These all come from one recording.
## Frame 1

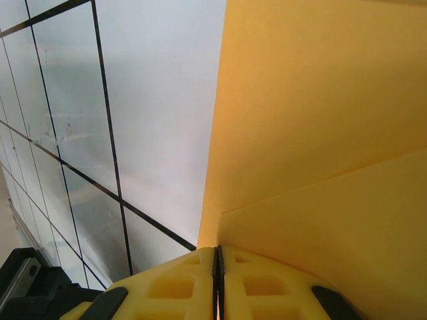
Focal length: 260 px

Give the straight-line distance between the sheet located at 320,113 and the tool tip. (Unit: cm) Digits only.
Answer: 6.1
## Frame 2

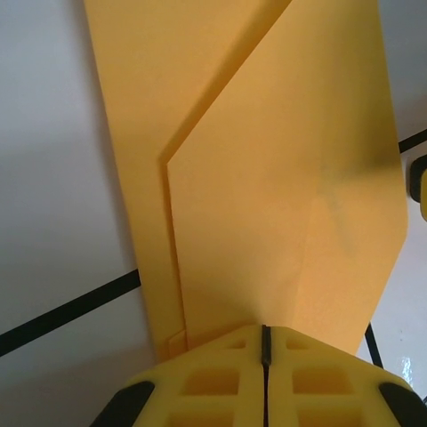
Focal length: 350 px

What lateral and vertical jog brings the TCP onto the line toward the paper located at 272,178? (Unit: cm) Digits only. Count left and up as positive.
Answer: [-0.1, 3.9]
